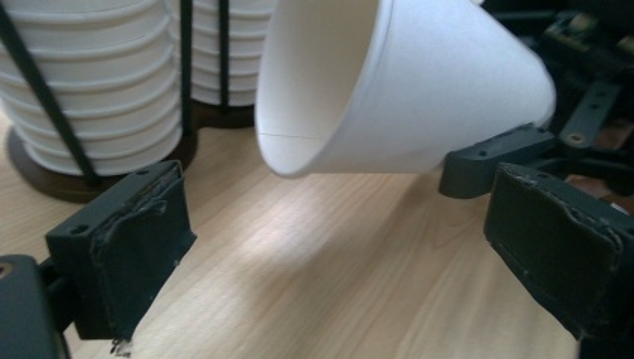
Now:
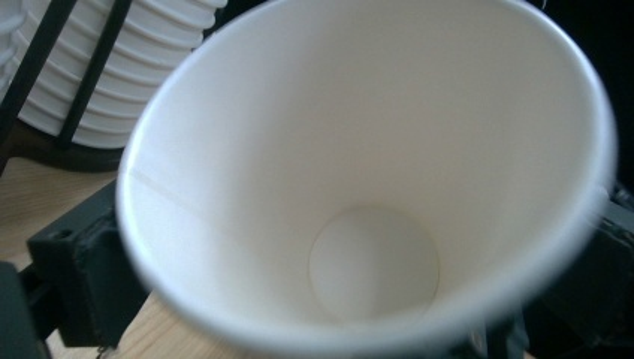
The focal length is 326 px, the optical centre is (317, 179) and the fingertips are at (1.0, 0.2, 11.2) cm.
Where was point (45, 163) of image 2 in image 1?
[220, 127]
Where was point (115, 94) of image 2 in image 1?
[245, 55]
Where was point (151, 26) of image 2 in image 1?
out of view
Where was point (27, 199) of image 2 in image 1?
[217, 154]
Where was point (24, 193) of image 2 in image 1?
[214, 151]
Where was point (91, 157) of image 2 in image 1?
[247, 114]
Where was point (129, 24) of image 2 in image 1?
out of view
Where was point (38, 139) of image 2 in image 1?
[209, 111]
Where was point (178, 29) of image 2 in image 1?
out of view
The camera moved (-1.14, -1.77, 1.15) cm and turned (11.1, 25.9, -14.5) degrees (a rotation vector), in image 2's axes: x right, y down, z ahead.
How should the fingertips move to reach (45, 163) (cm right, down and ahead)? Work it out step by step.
Same point in image 1: (220, 127)
Lens distortion: small
With the camera's turn undone = (220, 127) rotated by (-11.1, -25.9, 14.5) degrees = (40, 135)
Disparity in y = 135 − 163 = -28 px
Pixels from centre = 135 − 179 = -44 px
Depth = (focal length × move down − pixels from centre × move ahead) ÷ disparity = (326 × (-1.77) − (-44) × 1.15) ÷ (-28) = (-577.02 − (-50.6)) ÷ (-28) = -526.42 ÷ (-28) = 18.8 cm
Right of the camera ≈ -15.9 cm
Down from the camera ≈ -0.9 cm
From the fingertips = (right, down, depth) − fingertips = (-15.9, -0.9, 18.8) − (1.0, 0.2, 11.2) = (-16.9, -1.1, 7.6) cm
Between the fingers? no
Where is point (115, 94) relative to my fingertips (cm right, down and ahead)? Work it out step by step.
Same point in image 1: (245, 55)
Lens distortion: small
With the camera's turn undone = (245, 55) rotated by (-11.1, -25.9, 14.5) degrees = (107, 70)
Disparity in y = 70 − 94 = -24 px
Pixels from centre = 70 − 179 = -109 px
Depth = (focal length × move down − pixels from centre × move ahead) ÷ disparity = (326 × (-1.77) − (-109) × 1.15) ÷ (-24) = (-577.02 − (-125.35)) ÷ (-24) = -451.67 ÷ (-24) = 18.8 cm
Right of the camera = (x − centre x) × depth ÷ focal length = (115 − 317) × 18.8 ÷ 326 = -11.6 cm
Down from the camera = (y − centre y) × depth ÷ focal length = (94 − 179) × 18.8 ÷ 326 = -4.9 cm
From the fingertips = (right, down, depth) − fingertips = (-11.6, -4.9, 18.8) − (1.0, 0.2, 11.2) = (-12.6, -5.1, 7.6) cm
Between the fingers? no
